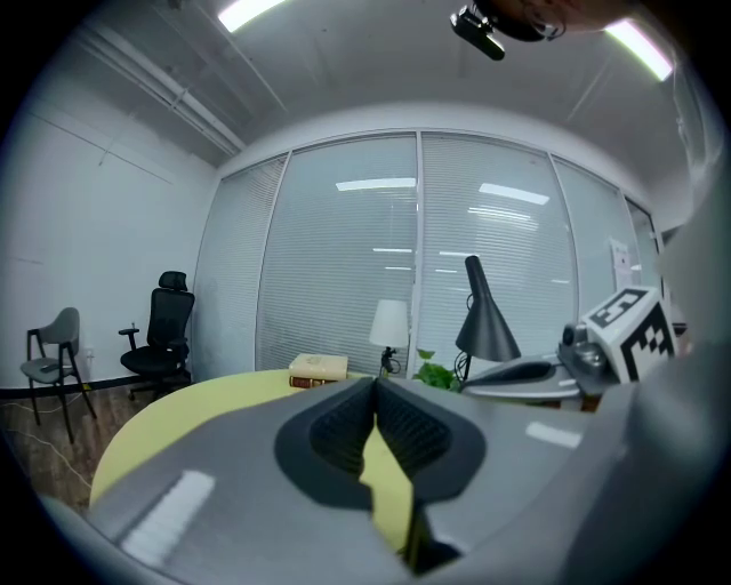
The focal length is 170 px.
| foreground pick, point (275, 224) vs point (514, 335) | point (514, 335) |
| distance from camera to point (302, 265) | 1093mm |
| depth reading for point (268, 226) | 1189mm |
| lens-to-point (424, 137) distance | 1023mm |
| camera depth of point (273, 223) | 1193mm |
